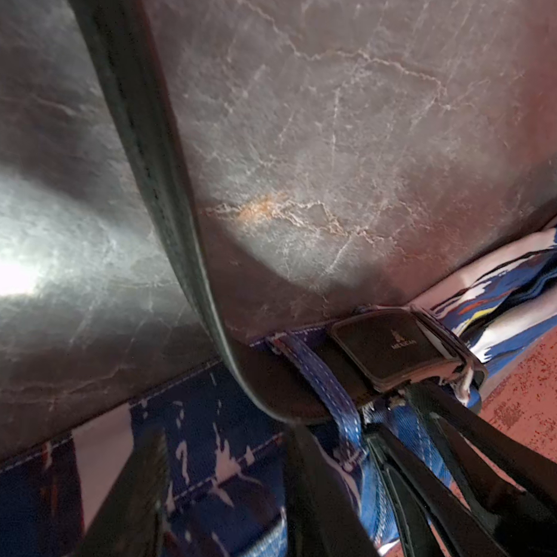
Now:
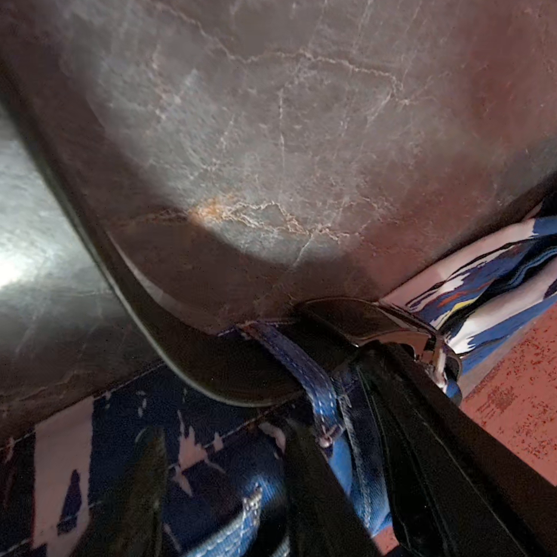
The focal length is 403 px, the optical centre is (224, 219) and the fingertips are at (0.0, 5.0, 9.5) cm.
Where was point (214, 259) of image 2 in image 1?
[259, 257]
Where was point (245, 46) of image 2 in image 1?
[311, 44]
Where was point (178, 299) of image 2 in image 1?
[221, 297]
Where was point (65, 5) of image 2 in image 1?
out of view
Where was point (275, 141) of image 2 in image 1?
[327, 140]
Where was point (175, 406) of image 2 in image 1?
[210, 419]
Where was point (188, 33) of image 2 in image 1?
[262, 28]
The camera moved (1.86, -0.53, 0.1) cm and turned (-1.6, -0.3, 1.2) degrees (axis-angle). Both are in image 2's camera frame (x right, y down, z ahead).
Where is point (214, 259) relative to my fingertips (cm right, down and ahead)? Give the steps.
Match in image 1: (259, 257)
Lens distortion: small
With the camera's turn undone = (259, 257) rotated by (1.6, 0.3, -1.2) degrees = (262, 245)
Parallax in x = 262 − 214 = 48 px
Pixels from centre = 262 − 224 = 38 px
Depth = (focal length × move right − pixels from centre × move ahead) / parallax = (403 × 1.86 − 38 × 0.1) / 48 = (749.58 − 3.8) / 48 = 745.78 / 48 = 15.5 cm
Right of the camera = (x − centre x) × depth / focal length = (214 − 224) × 15.5 / 403 = -0.4 cm
Down from the camera = (y − centre y) × depth / focal length = (259 − 219) × 15.5 / 403 = 1.5 cm
Offset = (right, down, depth) − fingertips = (-0.4, 1.5, 15.5) − (0.0, 5.0, 9.5) = (-0.4, -3.5, 6.0) cm
Would the fingertips close on that exact spot? no
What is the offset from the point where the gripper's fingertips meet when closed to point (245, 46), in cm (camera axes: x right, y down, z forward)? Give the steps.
Match in image 1: (311, 44)
Lens distortion: small
With the camera's turn undone = (311, 44) rotated by (1.6, 0.3, -1.2) degrees = (310, 28)
Parallax in x = 310 − 245 = 65 px
Pixels from centre = 310 − 224 = 86 px
Depth = (focal length × move right − pixels from centre × move ahead) / parallax = (403 × 1.86 − 86 × 0.1) / 65 = (749.58 − 8.6) / 65 = 740.98 / 65 = 11.4 cm
Right of the camera ≈ 0.6 cm
Down from the camera ≈ -4.6 cm
Offset = (right, down, depth) − fingertips = (0.6, -4.6, 11.4) − (0.0, 5.0, 9.5) = (0.6, -9.6, 1.9) cm
Would the fingertips close on that exact spot? no
